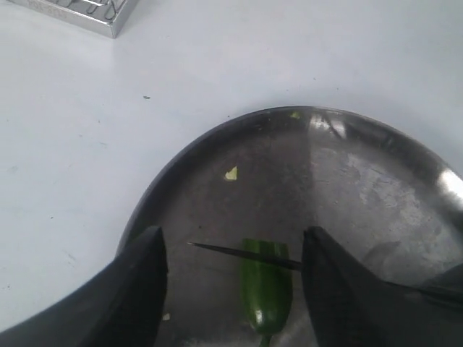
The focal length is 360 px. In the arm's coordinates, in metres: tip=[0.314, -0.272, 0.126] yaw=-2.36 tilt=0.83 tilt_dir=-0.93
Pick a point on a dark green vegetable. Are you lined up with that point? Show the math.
Dark green vegetable: pixel (267, 285)
Spot straight below the gripper: (205, 289)
Gap right in the image ≈ 0.033 m
Gap up in the image ≈ 0.001 m
Image right, in the arm's axes = (cos(yaw), sin(yaw)) = (cos(-2.36), sin(-2.36)) = (-0.710, -0.704)
Image up, in the arm's axes = (-sin(yaw), cos(yaw)) = (0.704, -0.710)
Move = gap right · image right + gap up · image up = 0.033 · (-0.710, -0.704) + 0.001 · (0.704, -0.710) = (-0.023, -0.024) m
Goal = tip + move = (0.314, -0.272) + (-0.023, -0.024) = (0.291, -0.296) m
Distance to move = √((-0.023)² + (-0.024)²) = 0.033 m
Lined up (within 0.02 m)? 0.033 ≥ 0.02, so no
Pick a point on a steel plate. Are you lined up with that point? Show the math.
Steel plate: pixel (362, 174)
Spot straight below the gripper: (205, 289)
Gap right in the image ≈ 0.112 m
Gap up in the image ≈ 0.082 m
Image right, in the arm's axes = (cos(yaw), sin(yaw)) = (cos(-2.36), sin(-2.36)) = (-0.710, -0.704)
Image up, in the arm's axes = (-sin(yaw), cos(yaw)) = (0.704, -0.710)
Move = gap right · image right + gap up · image up = 0.112 · (-0.710, -0.704) + 0.082 · (0.704, -0.710) = (-0.022, -0.137) m
Goal = tip + move = (0.314, -0.272) + (-0.022, -0.137) = (0.292, -0.409) m
Distance to move = √((-0.022)² + (-0.137)²) = 0.139 m
Lined up (within 0.02 m)? 0.139 ≥ 0.02, so no
